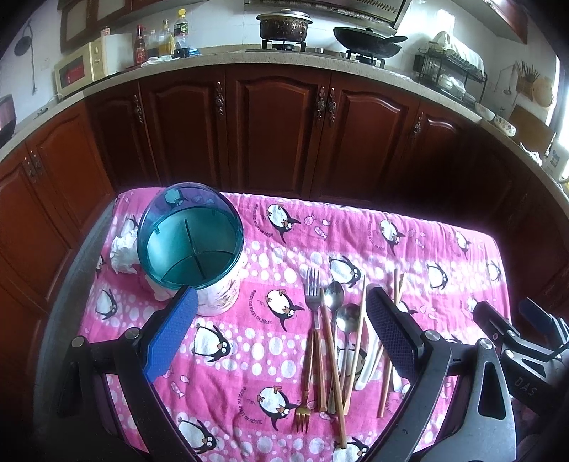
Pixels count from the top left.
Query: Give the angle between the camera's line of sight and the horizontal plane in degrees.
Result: 47
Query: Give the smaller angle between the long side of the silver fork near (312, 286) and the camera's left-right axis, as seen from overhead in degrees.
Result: 90
